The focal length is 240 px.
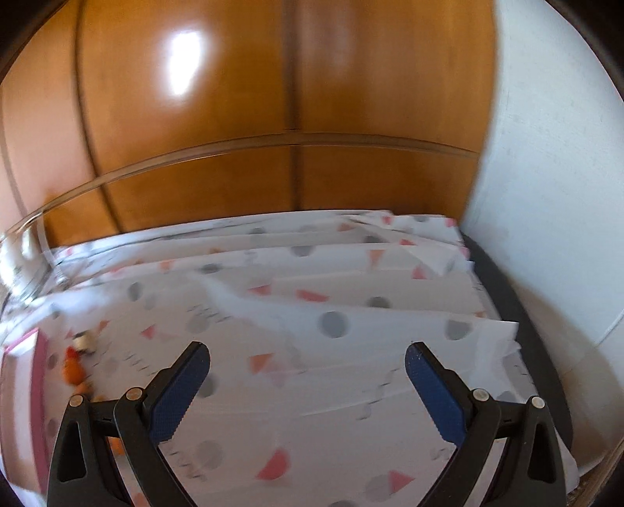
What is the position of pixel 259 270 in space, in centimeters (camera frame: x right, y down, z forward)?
(-6.6, -0.3, 32.9)

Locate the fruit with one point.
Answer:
(73, 370)

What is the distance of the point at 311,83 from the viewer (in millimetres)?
275

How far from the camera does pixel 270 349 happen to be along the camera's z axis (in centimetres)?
26.3

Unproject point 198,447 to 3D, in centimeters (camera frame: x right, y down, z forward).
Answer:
(-10.9, 17.6, 17.6)

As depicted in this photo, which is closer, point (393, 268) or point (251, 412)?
point (251, 412)

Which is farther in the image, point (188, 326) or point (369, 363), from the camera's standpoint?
point (188, 326)

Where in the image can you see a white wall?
(553, 194)

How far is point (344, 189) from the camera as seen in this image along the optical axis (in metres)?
0.41

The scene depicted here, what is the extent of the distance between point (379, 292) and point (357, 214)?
16.8 centimetres

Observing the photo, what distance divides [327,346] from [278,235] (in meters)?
0.22

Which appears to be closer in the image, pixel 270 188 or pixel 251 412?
pixel 251 412

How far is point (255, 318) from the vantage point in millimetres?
287

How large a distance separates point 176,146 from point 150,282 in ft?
0.74

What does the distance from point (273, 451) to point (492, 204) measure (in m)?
0.56

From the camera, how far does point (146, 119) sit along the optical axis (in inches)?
10.50

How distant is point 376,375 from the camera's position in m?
0.23

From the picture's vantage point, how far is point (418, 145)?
351 millimetres

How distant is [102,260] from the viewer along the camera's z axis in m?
0.37
